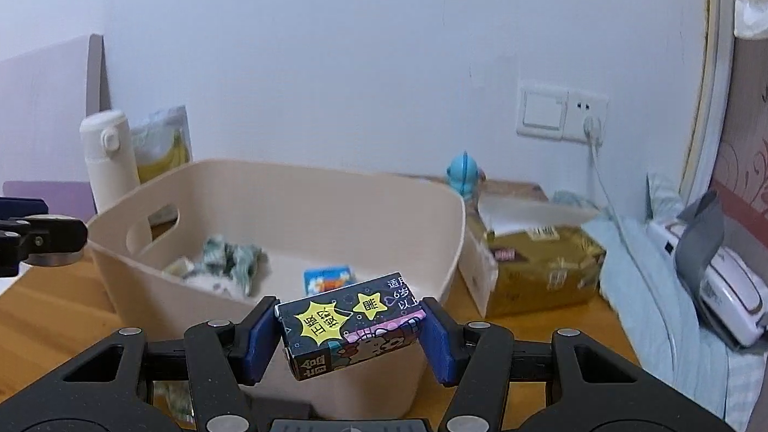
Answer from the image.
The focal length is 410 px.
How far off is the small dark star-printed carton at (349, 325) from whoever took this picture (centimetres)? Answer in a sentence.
In camera coordinates, the small dark star-printed carton at (349, 325) has a depth of 12 centimetres.

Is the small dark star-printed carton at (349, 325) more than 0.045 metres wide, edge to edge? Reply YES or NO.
NO

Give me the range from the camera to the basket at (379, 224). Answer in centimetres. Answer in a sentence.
In camera coordinates, the basket at (379, 224) has a depth of 40 centimetres.

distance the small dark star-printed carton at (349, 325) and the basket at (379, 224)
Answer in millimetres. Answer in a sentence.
From the small dark star-printed carton at (349, 325) to the basket at (379, 224) it is 275 millimetres.

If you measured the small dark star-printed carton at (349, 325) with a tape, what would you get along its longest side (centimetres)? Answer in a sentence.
The object referred to as the small dark star-printed carton at (349, 325) is roughly 4 centimetres long.

